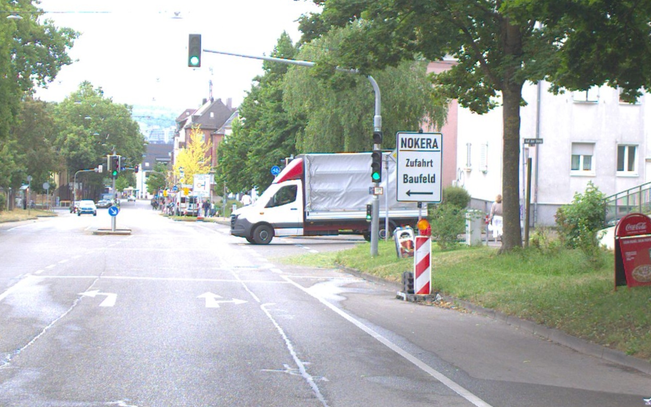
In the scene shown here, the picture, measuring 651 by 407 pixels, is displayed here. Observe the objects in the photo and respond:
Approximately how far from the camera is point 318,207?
63032 millimetres

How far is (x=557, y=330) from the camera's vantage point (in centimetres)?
2300

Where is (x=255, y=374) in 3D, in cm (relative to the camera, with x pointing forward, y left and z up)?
(1738, 68, -166)

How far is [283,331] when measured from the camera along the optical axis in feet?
78.5

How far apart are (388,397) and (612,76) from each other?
13.4 meters

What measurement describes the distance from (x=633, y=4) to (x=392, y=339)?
8.19m

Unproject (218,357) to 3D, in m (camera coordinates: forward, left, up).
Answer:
(19.44, 1.17, -1.67)

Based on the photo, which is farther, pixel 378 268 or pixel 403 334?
pixel 378 268

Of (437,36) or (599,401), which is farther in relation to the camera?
(437,36)

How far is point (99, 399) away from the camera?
14.9m

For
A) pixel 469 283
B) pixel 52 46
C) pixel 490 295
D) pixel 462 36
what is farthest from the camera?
pixel 52 46

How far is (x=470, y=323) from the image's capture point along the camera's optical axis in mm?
25896

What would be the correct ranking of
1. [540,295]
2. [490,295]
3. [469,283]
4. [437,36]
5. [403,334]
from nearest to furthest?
1. [403,334]
2. [540,295]
3. [490,295]
4. [469,283]
5. [437,36]

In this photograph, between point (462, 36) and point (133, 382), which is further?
point (462, 36)

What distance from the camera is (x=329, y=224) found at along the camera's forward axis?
62.8 metres

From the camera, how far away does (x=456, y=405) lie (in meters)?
14.8

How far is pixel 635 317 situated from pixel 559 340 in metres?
1.55

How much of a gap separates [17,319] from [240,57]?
22.1 metres

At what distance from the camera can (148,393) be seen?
50.9 ft

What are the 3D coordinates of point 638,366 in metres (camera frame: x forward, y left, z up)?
(18.35, -3.19, -1.65)

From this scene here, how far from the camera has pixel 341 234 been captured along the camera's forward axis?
6378 centimetres

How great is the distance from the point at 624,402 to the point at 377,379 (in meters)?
2.93

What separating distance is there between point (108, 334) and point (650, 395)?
8894 mm
